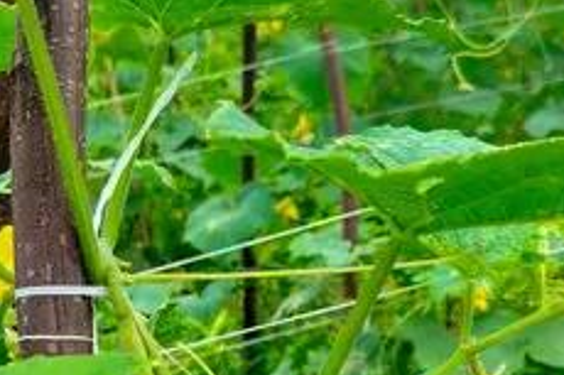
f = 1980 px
<question>How far into the scene is the wire tie at (60, 290), counting from the camera, in cm?</question>
<answer>90.4cm</answer>
<question>How long is the wire tie at (60, 290) in reality, in cm?</question>
<answer>4.3cm</answer>
